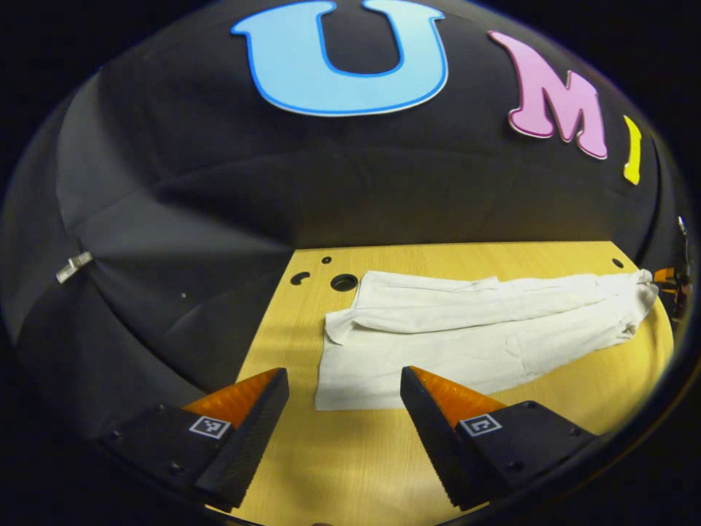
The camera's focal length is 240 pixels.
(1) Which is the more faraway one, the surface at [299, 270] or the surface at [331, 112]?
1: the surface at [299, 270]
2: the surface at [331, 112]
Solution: 1
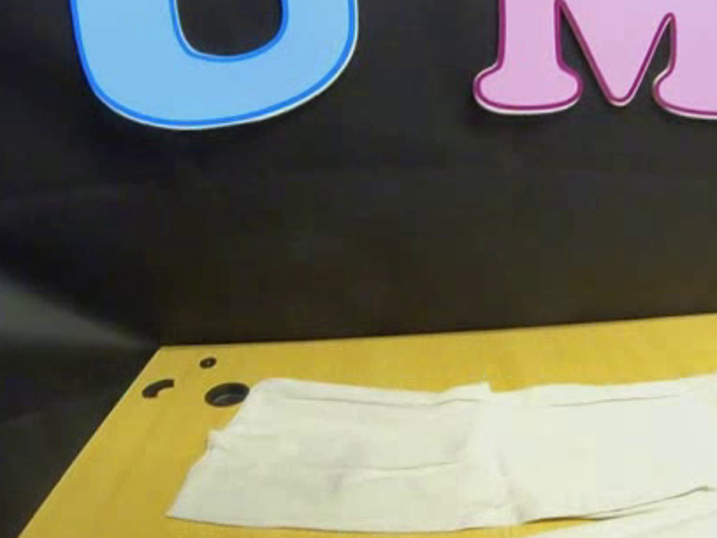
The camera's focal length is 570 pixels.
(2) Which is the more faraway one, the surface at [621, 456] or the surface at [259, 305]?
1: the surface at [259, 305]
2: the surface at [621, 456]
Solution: 1
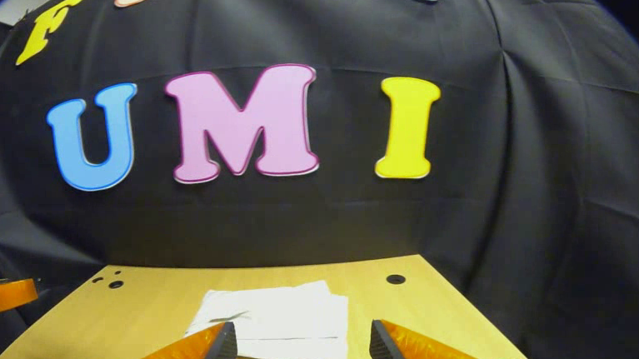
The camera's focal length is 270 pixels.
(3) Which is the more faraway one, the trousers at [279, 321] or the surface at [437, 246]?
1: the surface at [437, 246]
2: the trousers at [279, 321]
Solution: 1
